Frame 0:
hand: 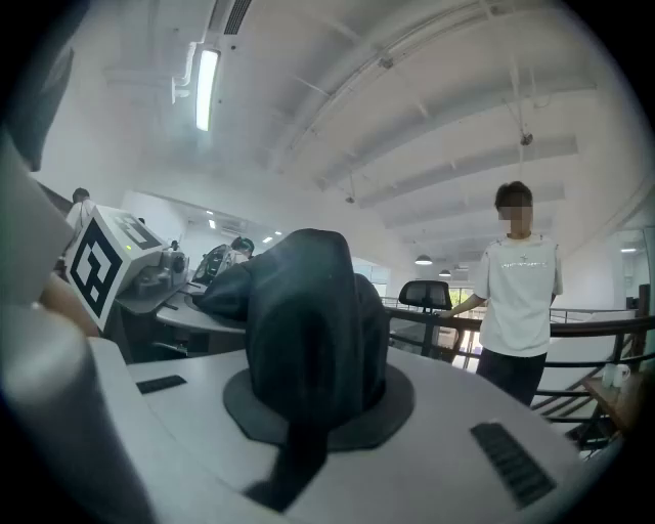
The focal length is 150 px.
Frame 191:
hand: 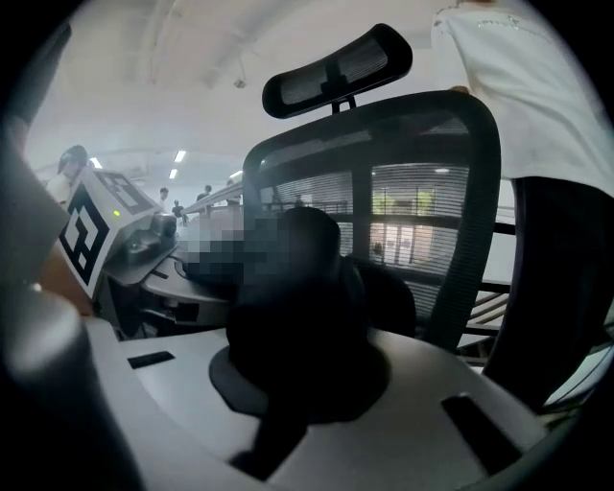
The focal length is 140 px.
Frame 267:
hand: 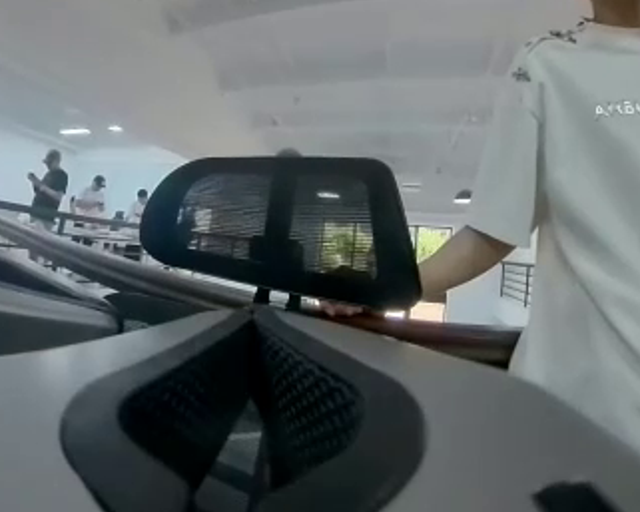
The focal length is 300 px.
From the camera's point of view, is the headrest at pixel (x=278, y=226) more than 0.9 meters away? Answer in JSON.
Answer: {"value": false}
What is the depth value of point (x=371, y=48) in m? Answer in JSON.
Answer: {"value_m": 3.37}
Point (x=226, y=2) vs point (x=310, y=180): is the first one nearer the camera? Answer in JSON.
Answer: {"value": false}
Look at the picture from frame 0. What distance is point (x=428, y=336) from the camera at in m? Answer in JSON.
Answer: {"value_m": 0.91}
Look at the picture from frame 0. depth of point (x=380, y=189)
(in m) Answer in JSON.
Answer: {"value_m": 3.85}
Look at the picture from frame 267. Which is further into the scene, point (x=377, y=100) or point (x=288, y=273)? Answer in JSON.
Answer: {"value": "point (x=377, y=100)"}
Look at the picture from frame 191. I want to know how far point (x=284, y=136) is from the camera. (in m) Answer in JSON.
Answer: {"value_m": 0.31}
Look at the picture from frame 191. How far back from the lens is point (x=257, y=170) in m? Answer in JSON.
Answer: {"value_m": 0.38}
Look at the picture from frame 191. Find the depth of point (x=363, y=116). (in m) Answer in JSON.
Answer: {"value_m": 0.23}
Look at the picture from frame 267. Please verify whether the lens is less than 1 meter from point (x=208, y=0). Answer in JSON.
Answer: {"value": false}
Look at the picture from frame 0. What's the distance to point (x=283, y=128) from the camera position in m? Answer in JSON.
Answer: {"value_m": 2.11}
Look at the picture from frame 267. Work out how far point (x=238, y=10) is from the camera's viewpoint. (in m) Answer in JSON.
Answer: {"value_m": 2.70}
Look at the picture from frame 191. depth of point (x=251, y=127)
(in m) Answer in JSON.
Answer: {"value_m": 2.89}
